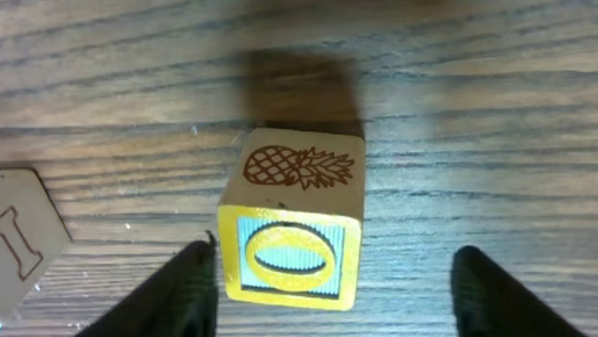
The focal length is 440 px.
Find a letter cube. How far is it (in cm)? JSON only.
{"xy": [290, 214], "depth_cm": 9.3}
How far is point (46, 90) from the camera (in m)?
0.12
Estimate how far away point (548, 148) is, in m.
0.11
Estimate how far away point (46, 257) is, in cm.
12.9
